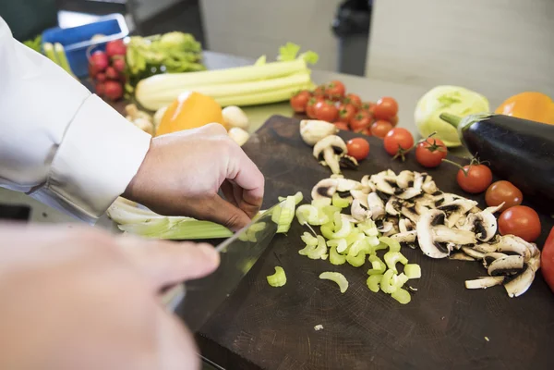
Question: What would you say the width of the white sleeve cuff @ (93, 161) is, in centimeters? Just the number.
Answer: 11.3

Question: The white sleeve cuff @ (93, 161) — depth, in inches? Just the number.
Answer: 23.9

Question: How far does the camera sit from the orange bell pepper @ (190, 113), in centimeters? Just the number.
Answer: 83.0

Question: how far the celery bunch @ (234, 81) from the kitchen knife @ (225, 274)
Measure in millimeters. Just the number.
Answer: 513

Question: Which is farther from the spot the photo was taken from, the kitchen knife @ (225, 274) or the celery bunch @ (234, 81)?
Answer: celery bunch

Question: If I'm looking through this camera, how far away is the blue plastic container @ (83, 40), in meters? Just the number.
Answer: 1.093

